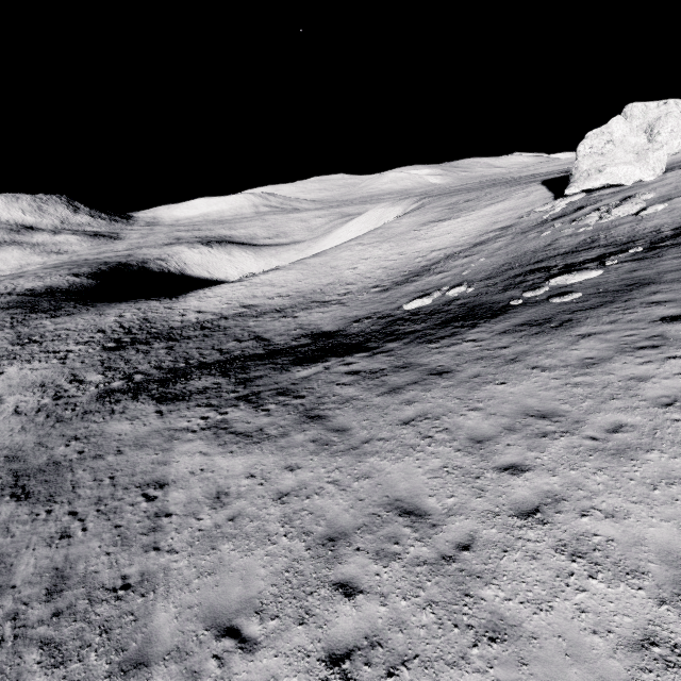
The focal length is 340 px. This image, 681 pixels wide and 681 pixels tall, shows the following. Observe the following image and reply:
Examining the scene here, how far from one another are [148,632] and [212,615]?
4.66 ft

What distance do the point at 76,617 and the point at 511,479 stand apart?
10167 mm

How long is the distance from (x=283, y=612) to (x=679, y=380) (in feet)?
32.8

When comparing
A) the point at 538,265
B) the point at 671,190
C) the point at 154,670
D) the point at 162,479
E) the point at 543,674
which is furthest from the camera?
the point at 671,190

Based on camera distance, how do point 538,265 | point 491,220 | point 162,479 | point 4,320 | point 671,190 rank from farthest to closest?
point 4,320 > point 491,220 > point 671,190 > point 538,265 > point 162,479

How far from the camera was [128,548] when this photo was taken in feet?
30.2

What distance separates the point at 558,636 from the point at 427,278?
27435mm

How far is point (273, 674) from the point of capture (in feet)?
18.3

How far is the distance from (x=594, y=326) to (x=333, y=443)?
30.7 ft

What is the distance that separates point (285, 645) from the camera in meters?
5.89

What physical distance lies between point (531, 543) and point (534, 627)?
1291 mm

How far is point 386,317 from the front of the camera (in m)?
22.5

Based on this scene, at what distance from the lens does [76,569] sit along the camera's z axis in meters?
8.98

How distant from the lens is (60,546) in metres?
9.98

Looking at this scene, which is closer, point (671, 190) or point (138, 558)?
point (138, 558)

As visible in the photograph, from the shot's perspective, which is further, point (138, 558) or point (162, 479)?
point (162, 479)

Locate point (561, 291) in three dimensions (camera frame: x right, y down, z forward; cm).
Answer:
(993, -223, 1531)

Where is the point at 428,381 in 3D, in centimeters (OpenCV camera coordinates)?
(309, 144, 1197)

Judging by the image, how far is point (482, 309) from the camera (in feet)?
55.6

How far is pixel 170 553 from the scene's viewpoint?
8625mm

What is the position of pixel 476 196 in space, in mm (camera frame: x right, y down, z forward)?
(22562, -23977, 56625)

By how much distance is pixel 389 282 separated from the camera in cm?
3419

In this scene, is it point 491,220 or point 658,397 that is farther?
point 491,220
